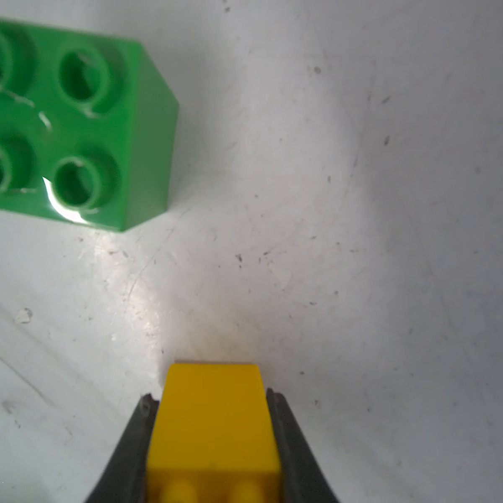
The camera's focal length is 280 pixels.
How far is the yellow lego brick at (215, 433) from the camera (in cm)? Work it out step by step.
Physical size ≈ 3.1 cm
Edge pixels: (152, 433), (273, 433)
Apparent size = 273 - 152 = 121 px
Depth = focal length × physical size / apparent size = 280 × 3.1 / 121 = 7.2 cm
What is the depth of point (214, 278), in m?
0.094
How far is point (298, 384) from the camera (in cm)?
10.0
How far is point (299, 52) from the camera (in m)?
0.078
